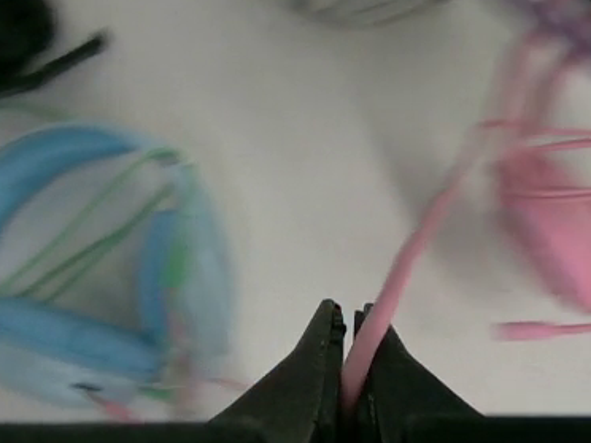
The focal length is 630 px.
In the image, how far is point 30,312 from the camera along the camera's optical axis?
15.27 inches

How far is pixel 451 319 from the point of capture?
1.663ft

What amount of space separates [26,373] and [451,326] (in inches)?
12.28

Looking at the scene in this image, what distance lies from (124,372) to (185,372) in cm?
3.8

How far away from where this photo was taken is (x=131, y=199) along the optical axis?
0.491 m

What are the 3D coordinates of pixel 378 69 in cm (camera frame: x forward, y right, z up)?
(55.2, 7.5, 13.6)

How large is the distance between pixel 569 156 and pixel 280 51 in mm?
279

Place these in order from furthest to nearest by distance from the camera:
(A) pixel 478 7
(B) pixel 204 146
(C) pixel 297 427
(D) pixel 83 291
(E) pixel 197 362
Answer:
1. (A) pixel 478 7
2. (B) pixel 204 146
3. (D) pixel 83 291
4. (E) pixel 197 362
5. (C) pixel 297 427

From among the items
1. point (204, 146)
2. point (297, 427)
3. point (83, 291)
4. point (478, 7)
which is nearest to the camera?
point (297, 427)

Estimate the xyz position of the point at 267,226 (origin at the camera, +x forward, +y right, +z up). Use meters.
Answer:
(0.510, -0.022, -0.004)

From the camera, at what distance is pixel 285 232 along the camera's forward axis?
510mm

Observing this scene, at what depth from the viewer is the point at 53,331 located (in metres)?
0.382

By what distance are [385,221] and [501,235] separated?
104mm

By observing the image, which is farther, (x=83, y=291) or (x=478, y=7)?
(x=478, y=7)

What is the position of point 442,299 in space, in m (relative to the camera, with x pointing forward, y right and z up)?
(0.511, 0.122, -0.065)

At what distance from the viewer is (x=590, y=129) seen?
0.563 metres

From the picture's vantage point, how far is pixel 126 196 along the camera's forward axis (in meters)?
0.492

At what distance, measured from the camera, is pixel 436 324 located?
0.505 meters

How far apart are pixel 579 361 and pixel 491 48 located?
294 mm

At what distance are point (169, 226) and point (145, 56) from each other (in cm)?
18.6

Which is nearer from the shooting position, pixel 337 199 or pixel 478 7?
pixel 337 199

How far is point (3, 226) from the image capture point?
47.2 centimetres
